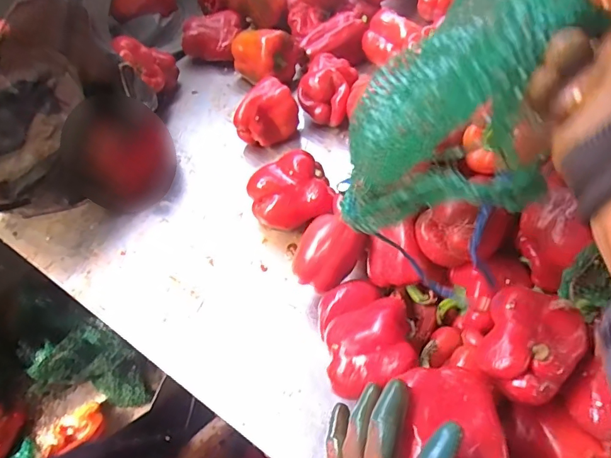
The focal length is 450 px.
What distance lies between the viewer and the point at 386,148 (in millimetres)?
277

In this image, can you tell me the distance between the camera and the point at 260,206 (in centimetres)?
58.8

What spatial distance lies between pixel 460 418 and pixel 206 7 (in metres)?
0.828

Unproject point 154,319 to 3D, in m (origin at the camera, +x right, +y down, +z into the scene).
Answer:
(-0.186, 0.112, 0.548)

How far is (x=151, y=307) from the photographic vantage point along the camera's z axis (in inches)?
21.95

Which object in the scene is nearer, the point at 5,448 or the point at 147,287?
the point at 147,287

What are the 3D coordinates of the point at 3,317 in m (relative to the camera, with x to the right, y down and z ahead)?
(-0.578, 0.169, 0.852)

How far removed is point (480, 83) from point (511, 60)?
0.73 inches

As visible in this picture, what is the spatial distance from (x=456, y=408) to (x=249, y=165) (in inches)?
18.59

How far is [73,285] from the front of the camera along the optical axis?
0.587 meters

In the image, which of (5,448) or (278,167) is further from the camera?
(5,448)

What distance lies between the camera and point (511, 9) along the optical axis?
0.795 ft

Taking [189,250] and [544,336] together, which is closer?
[544,336]

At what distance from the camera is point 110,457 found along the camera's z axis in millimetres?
421

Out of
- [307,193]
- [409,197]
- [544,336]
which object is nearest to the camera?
[409,197]

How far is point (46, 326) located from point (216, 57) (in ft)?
1.965

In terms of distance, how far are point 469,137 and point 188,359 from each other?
408 millimetres

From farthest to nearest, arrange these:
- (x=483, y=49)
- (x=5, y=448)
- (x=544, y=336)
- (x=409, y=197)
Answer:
(x=5, y=448) > (x=544, y=336) > (x=409, y=197) > (x=483, y=49)

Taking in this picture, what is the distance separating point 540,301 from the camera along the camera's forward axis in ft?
1.329

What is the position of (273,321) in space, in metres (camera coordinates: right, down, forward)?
(-0.040, 0.112, 0.543)

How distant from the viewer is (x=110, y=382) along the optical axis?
0.836 metres

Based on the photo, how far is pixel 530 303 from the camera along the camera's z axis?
401 millimetres

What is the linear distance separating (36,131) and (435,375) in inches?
22.10
